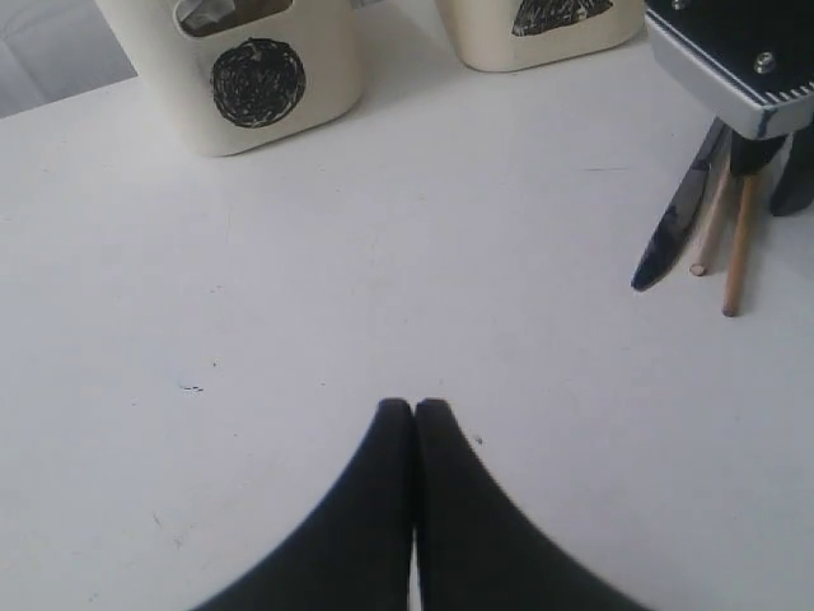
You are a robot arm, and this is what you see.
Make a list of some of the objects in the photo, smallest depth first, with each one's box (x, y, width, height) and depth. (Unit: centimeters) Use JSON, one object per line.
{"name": "wooden stick", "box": [722, 174, 39, 143], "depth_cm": 30.4}
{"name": "wooden stick", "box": [689, 151, 45, 125], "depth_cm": 33.6}
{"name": "black knife", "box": [631, 118, 98, 173], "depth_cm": 33.7}

